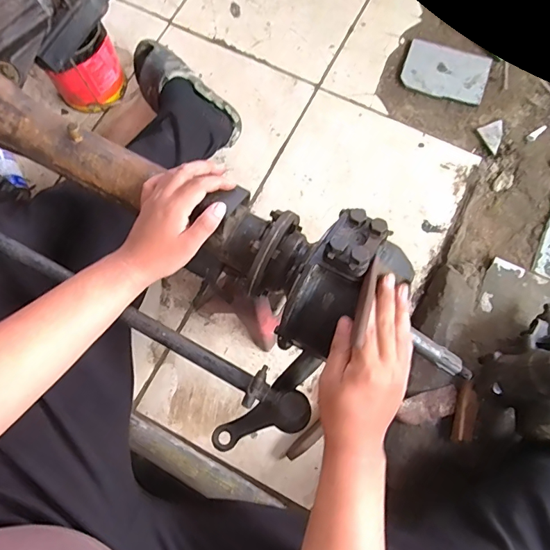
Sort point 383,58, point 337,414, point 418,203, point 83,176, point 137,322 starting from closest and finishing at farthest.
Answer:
point 337,414, point 137,322, point 83,176, point 418,203, point 383,58

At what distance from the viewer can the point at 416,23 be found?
0.99m

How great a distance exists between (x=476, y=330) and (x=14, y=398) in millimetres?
746

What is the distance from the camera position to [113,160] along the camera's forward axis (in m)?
0.55

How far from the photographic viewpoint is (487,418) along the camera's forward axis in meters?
0.75

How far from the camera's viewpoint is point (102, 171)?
55.4 centimetres

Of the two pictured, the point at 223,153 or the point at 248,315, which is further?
the point at 223,153

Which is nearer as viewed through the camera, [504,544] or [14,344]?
[14,344]

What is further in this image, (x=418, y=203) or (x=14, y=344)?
(x=418, y=203)

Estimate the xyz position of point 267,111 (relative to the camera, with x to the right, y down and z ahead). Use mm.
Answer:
(-18, -369, 948)

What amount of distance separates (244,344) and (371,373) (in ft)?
1.45

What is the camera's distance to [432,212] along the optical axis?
2.871 ft

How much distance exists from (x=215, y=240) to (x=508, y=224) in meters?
0.65

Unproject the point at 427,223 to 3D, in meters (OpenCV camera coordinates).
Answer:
(0.315, -0.107, 0.868)

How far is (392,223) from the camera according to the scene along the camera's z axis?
0.87 metres

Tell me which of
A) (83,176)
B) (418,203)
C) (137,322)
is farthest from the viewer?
(418,203)

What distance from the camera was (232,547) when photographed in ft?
1.61

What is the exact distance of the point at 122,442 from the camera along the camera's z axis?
0.52 meters

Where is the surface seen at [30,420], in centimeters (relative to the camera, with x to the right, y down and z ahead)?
(-25.9, 15.4, 44.3)

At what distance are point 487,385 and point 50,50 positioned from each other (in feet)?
3.20

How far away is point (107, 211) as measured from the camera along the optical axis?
0.60 m

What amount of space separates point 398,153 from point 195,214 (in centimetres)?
58.3

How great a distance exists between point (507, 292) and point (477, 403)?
0.748 ft
